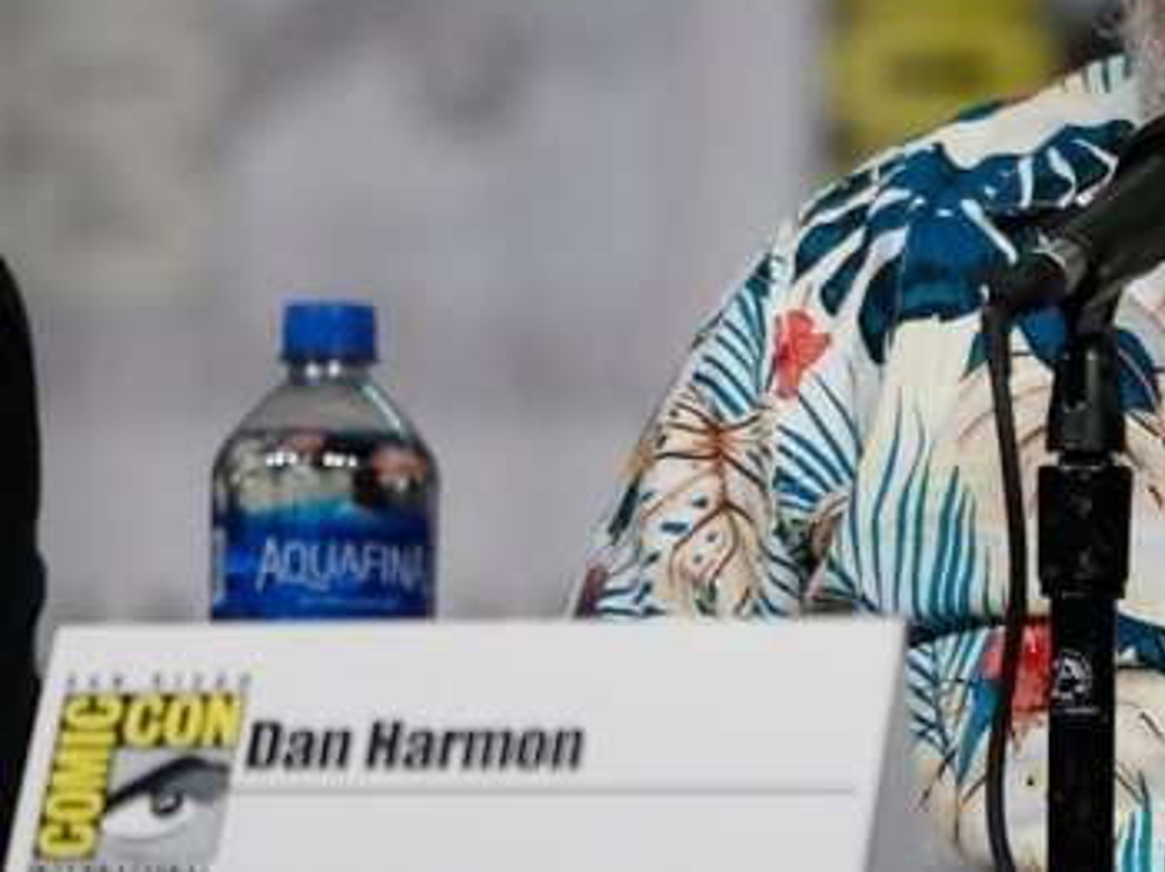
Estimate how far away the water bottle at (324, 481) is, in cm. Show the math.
Edges: (324, 301), (324, 620)
True size ≈ 21.1 cm
Size in pixels = 620 - 301 = 319 px
Focal length ≈ 9020 px
Depth = focal length × true size / size in pixels = 9020 × 21.1 / 319 = 596.6 cm
